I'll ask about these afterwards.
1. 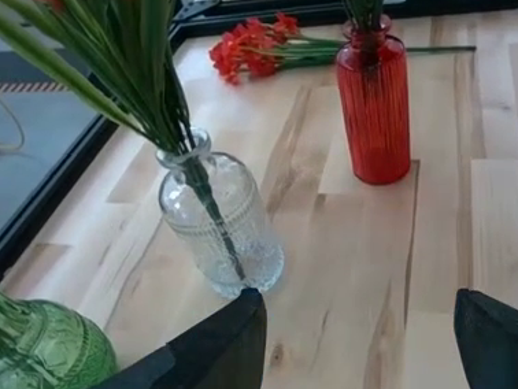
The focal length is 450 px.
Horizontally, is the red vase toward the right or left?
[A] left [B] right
B
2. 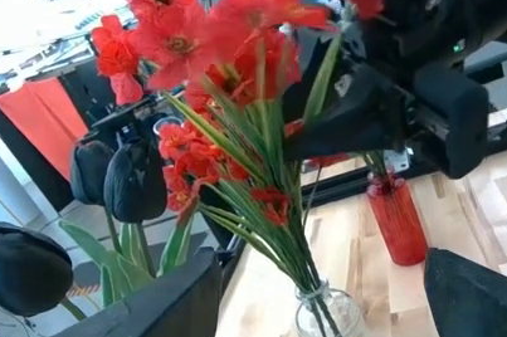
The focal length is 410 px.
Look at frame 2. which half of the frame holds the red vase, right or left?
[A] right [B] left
A
